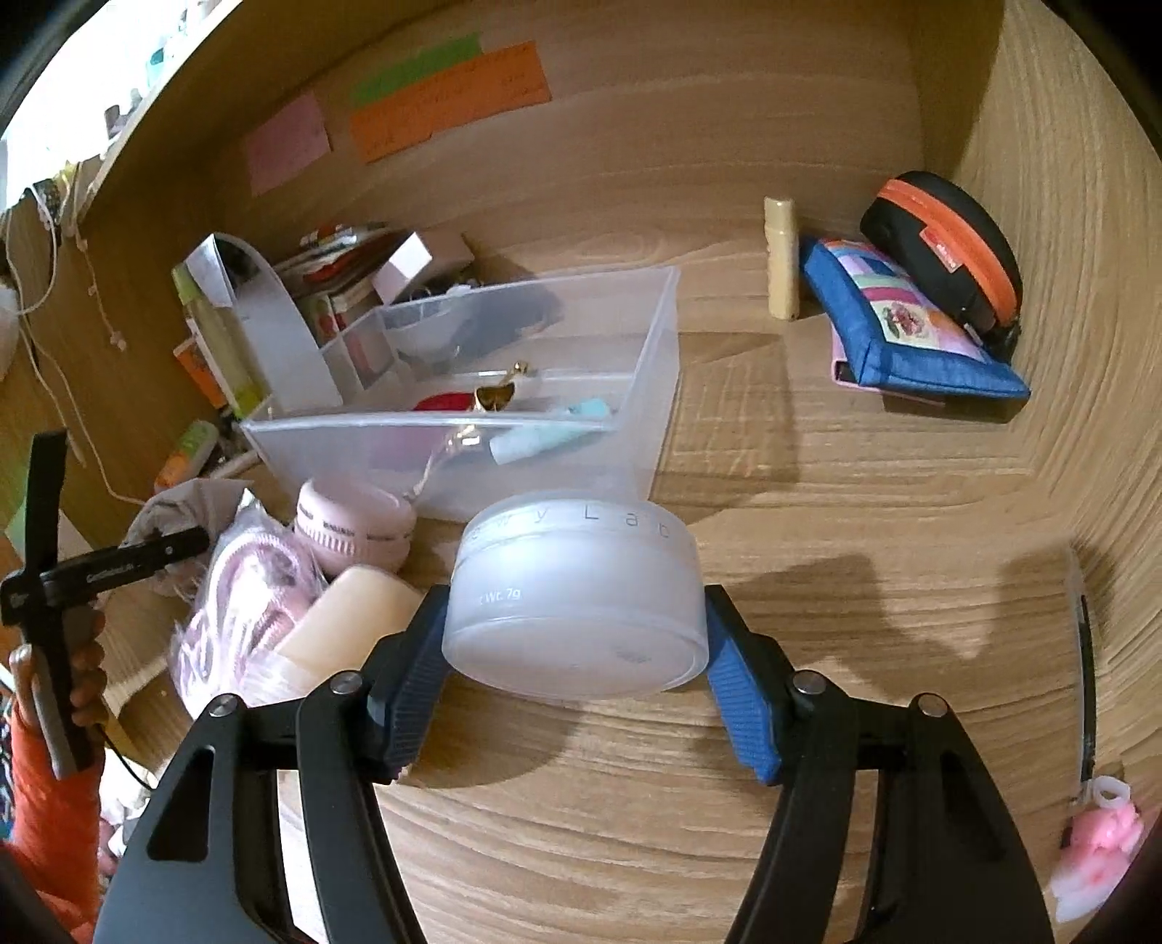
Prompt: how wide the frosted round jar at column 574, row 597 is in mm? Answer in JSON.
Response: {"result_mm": 59}

